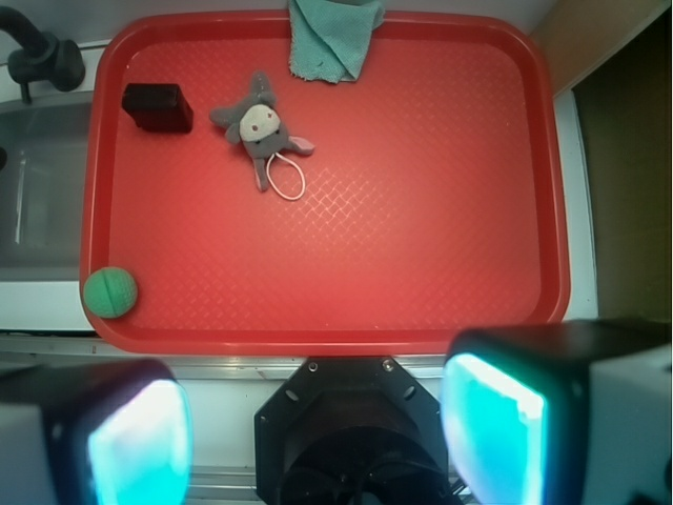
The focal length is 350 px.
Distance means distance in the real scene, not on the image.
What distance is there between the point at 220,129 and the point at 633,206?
35.8cm

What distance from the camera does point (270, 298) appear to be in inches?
11.45

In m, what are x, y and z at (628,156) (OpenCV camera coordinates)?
(0.260, -0.085, 0.267)

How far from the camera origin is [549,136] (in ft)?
0.97

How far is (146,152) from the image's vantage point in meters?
0.30

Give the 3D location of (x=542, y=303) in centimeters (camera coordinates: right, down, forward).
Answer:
(19.4, 4.0, 29.3)

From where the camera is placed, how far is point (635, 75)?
9.73 inches

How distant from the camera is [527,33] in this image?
319 millimetres

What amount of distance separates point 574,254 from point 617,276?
0.131 ft

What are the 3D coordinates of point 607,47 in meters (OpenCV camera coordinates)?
(0.215, -0.157, 0.230)

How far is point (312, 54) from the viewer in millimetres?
298

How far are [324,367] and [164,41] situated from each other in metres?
0.33

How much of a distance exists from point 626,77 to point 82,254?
480 millimetres

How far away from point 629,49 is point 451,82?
149 millimetres

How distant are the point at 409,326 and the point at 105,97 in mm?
333

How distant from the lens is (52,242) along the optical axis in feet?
0.99

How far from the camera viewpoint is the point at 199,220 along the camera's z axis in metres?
0.30

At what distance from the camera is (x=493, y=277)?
297 millimetres
